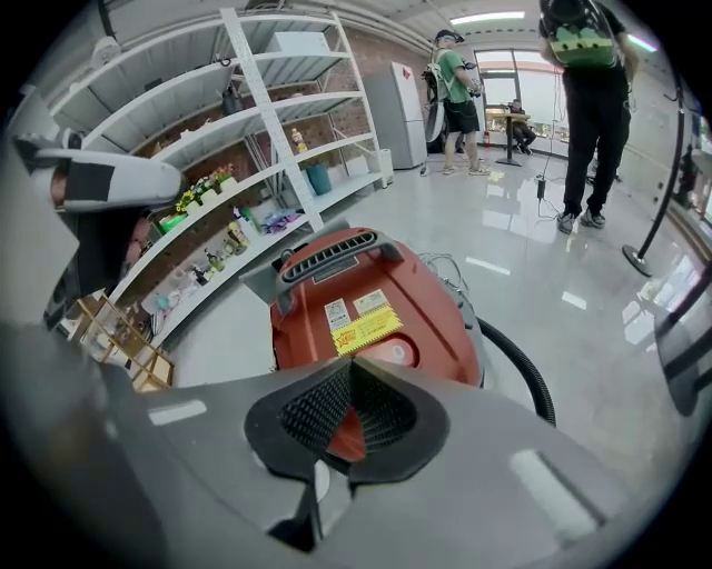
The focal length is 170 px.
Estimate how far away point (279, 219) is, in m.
1.04
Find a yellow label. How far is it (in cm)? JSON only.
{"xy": [382, 320], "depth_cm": 13.1}
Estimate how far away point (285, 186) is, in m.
1.31
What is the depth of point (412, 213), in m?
1.02
